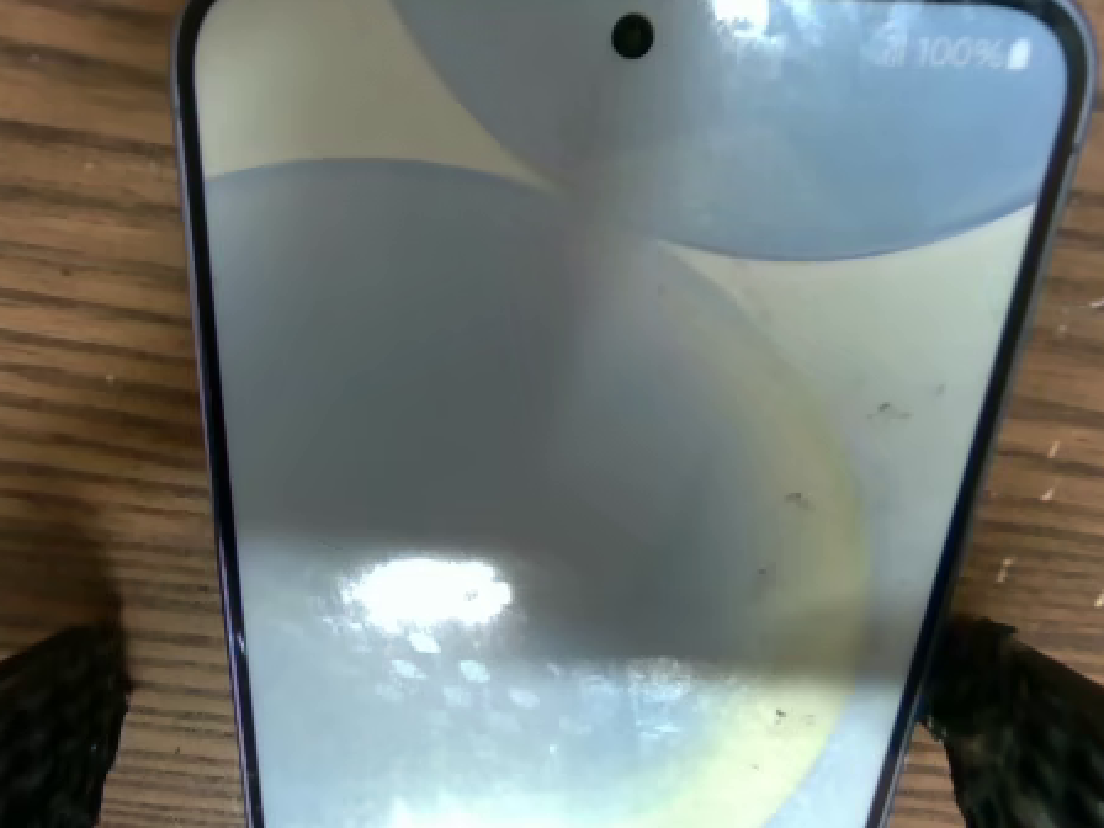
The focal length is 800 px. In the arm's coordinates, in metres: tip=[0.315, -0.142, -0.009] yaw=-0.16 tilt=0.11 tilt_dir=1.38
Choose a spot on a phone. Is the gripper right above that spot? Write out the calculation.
Phone: at (624, 205)
Going straight down, the gripper lands at: (494, 673)
Offset right in the image: about 0.011 m
Offset up in the image: about 0.056 m
Image right, in the arm's axes = (cos(yaw), sin(yaw)) = (cos(-0.16), sin(-0.16)) = (0.987, -0.159)
Image up, in the arm's axes = (-sin(yaw), cos(yaw)) = (0.159, 0.987)
Move = offset right * image right + offset up * image up = 0.011 * (0.987, -0.159) + 0.056 * (0.159, 0.987) = (0.020, 0.054) m
Goal = tip + move = (0.315, -0.142) + (0.020, 0.054) = (0.335, -0.088) m
Length of the move = sqrt(0.020^2 + 0.054^2) = 0.058 m
Lined up (within 0.02 m)? 0.058 >= 0.02, so no
